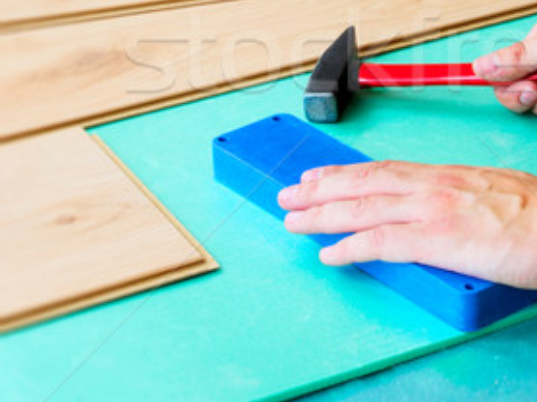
Distance (the blue tapping block at pixel [313, 147], the hammer at pixel [364, 74]) (metres)	0.11
the hammer at pixel [364, 74] z distance from camera (metres)	1.31
the blue tapping block at pixel [313, 147] depth value (metres)	1.21
